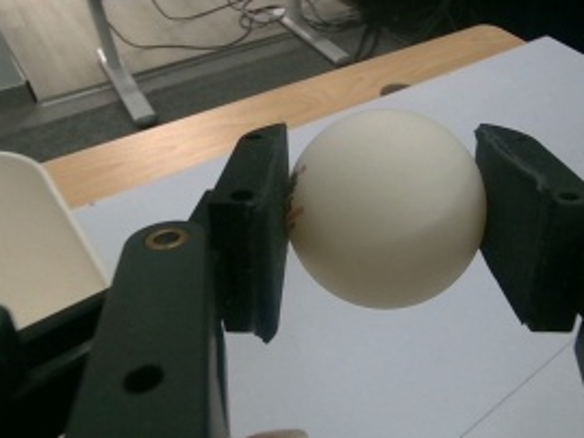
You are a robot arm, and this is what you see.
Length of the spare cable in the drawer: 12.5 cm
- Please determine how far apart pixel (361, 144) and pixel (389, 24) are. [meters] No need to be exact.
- about 2.1 m
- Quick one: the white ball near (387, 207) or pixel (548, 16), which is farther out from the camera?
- pixel (548, 16)
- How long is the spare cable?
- The spare cable is 12.5 cm long.
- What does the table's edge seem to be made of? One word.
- Wood
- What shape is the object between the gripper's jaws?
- Round, like a sphere
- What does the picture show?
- A black robotic gripper holds a white ball above a table partly covered with a white sheet, with desk legs and cables in the background.
